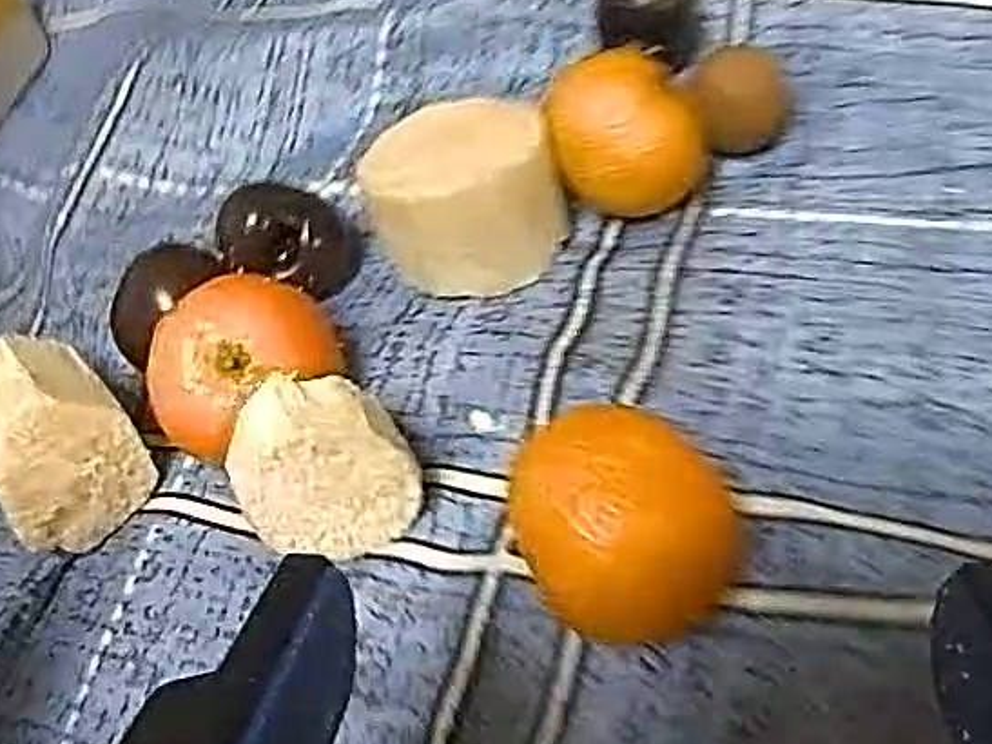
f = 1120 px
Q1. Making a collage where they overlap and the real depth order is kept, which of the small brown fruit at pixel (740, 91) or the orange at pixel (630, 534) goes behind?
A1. The small brown fruit.

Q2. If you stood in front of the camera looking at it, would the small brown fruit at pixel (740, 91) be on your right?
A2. No.

